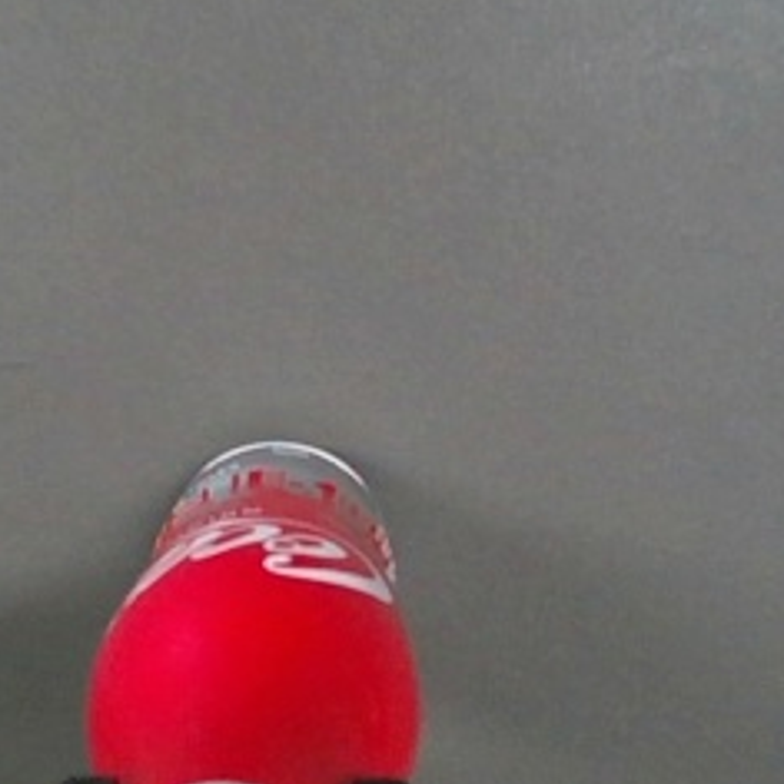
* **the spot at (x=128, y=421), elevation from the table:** 0.0 centimetres
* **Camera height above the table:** 29.4 centimetres
